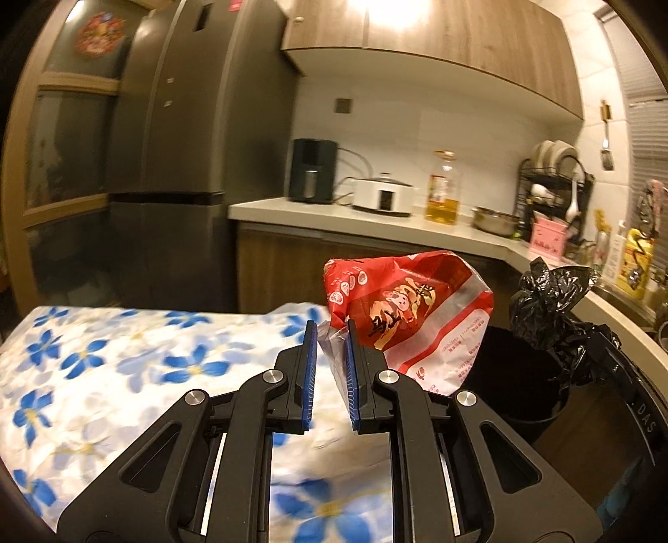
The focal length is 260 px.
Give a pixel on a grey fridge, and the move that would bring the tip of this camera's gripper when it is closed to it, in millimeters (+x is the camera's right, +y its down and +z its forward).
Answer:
(180,125), offset (-519, -515, 533)

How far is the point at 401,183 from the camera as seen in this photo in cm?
100.4

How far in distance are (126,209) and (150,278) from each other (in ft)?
1.06

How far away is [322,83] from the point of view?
115.4 cm

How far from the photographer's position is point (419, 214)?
48.61 inches

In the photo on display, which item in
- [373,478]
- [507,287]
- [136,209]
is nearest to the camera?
[373,478]

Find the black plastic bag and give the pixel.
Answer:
(551,303)

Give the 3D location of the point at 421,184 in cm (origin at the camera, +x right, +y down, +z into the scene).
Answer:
(47.4, -42.5, 122.6)

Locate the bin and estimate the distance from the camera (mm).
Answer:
[518, 376], 325 mm

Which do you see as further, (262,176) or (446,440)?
(262,176)

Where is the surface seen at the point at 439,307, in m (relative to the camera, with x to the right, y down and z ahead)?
(0.074, 0.028, 0.161)

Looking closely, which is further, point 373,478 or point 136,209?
point 136,209

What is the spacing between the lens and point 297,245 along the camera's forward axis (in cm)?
86.5

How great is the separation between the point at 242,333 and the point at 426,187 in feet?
3.82

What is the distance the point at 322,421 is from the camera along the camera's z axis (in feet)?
0.87

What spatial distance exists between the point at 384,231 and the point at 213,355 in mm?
614

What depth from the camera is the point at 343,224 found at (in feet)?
2.63

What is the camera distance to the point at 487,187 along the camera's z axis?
1163mm

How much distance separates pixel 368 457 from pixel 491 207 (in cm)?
140.3

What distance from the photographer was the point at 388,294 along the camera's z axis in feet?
0.48
